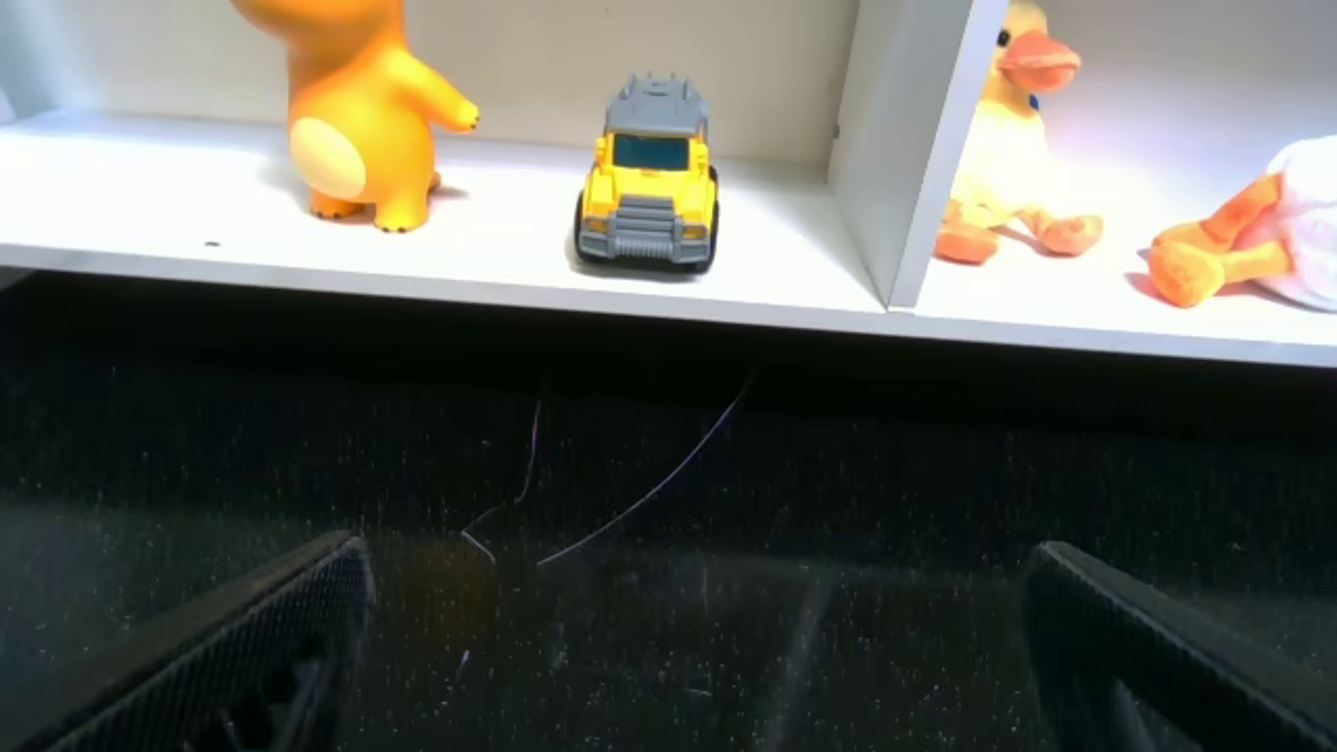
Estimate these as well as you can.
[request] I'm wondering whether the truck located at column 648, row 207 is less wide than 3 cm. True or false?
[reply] False.
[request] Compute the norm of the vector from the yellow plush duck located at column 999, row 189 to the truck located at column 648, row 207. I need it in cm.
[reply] 18.1
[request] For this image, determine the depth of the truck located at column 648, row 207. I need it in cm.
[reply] 28.0
